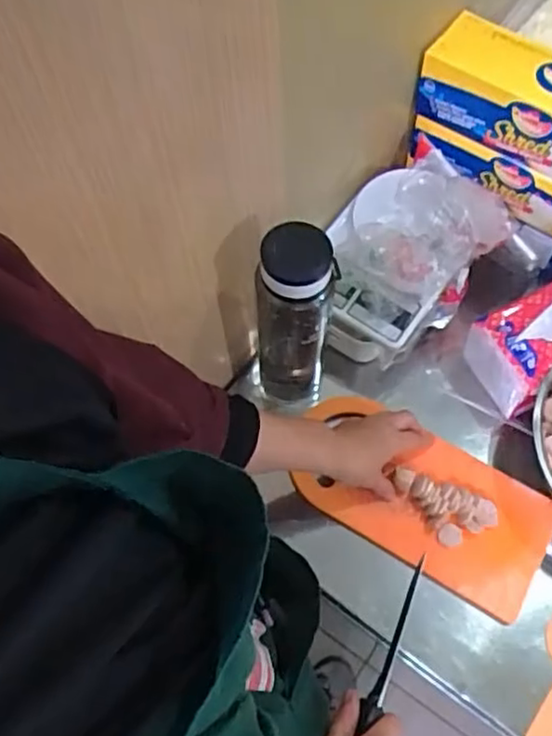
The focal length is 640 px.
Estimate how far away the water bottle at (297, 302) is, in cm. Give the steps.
Edge pixels: (306, 222), (279, 407)
True span ≈ 19.5 cm
Apparent span = √((306 - 279)² + (407 - 222)²) = 187 px
Depth = focal length × true span / apparent span = 640 × 19.5 / 187 = 66.7 cm
